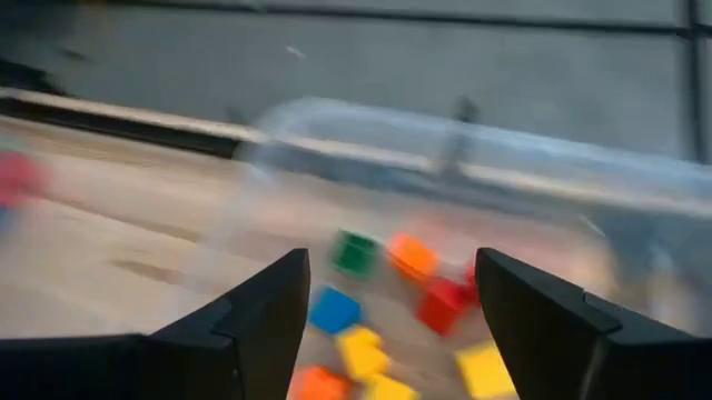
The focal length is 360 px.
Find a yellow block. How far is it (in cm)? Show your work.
Pixel: (367, 361)
Opposite edges: (352, 327), (372, 376)
Apparent size = sqrt((372 - 352)^2 + (376 - 327)^2) = 53 px
True size: about 3.5 cm
Depth = focal length * true size / apparent size = 360 * 3.5 / 53 = 23.8 cm
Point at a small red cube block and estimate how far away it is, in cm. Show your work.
Pixel: (441, 309)
Opposite edges: (430, 328), (453, 282)
Apparent size = sqrt((453 - 430)^2 + (328 - 282)^2) = 51 px
True size: about 4.1 cm
Depth = focal length * true size / apparent size = 360 * 4.1 / 51 = 28.9 cm
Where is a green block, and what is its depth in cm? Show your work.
Pixel: (354, 255)
Opposite edges: (336, 248), (374, 261)
Apparent size = sqrt((374 - 336)^2 + (261 - 248)^2) = 40 px
True size: about 3.3 cm
Depth = focal length * true size / apparent size = 360 * 3.3 / 40 = 29.7 cm
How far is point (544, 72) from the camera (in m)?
1.450
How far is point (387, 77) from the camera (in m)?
1.583
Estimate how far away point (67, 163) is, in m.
0.438
